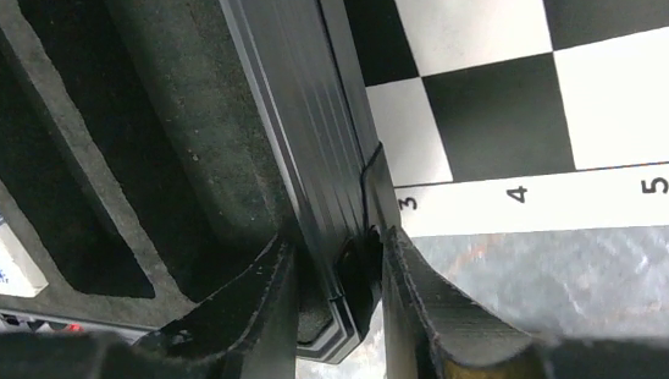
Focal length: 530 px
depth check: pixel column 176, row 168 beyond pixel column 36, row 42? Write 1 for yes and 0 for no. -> 1
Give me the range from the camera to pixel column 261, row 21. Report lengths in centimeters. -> Approx. 10.6 centimeters.
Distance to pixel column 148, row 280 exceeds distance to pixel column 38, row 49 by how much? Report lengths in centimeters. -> Approx. 4.3 centimeters.
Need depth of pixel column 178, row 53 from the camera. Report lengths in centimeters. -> Approx. 13.6 centimeters.
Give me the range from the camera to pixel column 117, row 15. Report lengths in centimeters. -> Approx. 13.8 centimeters.
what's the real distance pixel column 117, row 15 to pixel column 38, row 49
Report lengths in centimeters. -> Approx. 2.2 centimeters.
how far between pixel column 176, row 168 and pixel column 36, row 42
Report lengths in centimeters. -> Approx. 4.8 centimeters.
